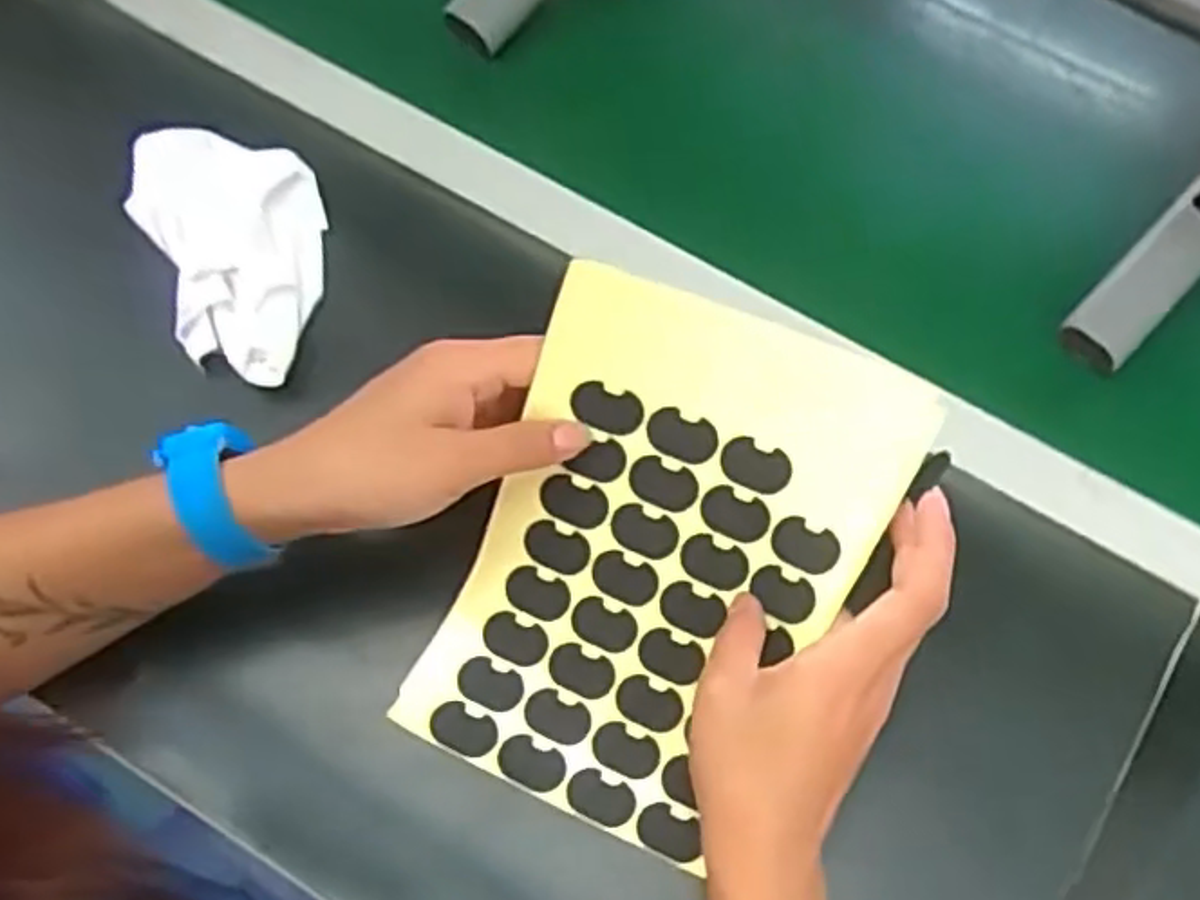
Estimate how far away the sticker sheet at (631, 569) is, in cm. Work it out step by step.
Opposite edges: (770, 321), (568, 816)
Physical span ~ 22.0 cm
Span in the image = sqrt((770 - 568)**2 + (816 - 321)**2) = 535 px
Focal length ~ 1020 px
Distance = focal length * physical span / span in the image = 1020 * 22.0 / 535 = 41.9 cm
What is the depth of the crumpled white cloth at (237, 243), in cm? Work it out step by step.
Opposite edges: (250, 148), (250, 386)
Physical span ~ 11.4 cm
Span in the image = 386 - 148 = 238 px
Distance = focal length * physical span / span in the image = 1020 * 11.4 / 238 = 48.9 cm
